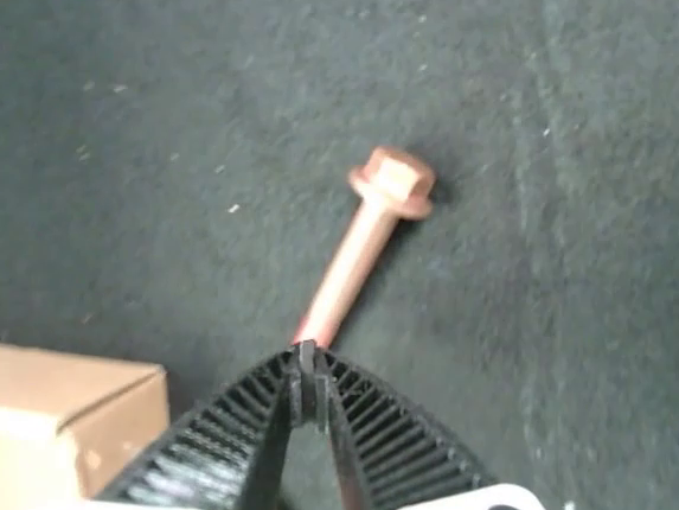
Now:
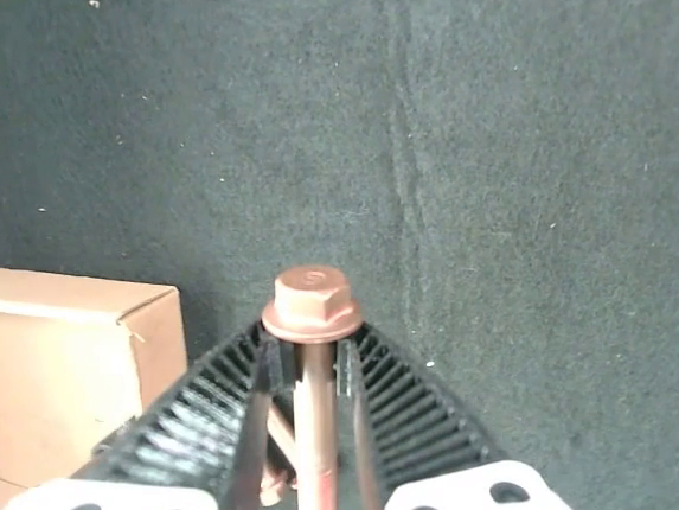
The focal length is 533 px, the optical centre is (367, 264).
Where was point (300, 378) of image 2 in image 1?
moved
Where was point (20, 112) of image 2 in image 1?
out of view
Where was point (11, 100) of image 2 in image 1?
out of view
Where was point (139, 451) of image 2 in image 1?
on the gripper
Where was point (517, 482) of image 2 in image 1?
on the gripper
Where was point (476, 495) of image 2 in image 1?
on the gripper
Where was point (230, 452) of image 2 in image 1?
on the gripper
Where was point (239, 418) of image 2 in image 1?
on the gripper
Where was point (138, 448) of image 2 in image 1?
on the gripper
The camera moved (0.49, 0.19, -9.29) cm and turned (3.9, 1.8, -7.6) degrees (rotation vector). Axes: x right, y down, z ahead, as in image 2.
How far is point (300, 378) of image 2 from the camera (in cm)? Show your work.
In image 1: it moved, so can't triangulate
Estimated depth ~ 12.4 cm
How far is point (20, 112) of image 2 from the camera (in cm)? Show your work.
In image 1: out of view, so can't triangulate
Estimated depth ~ 31.4 cm
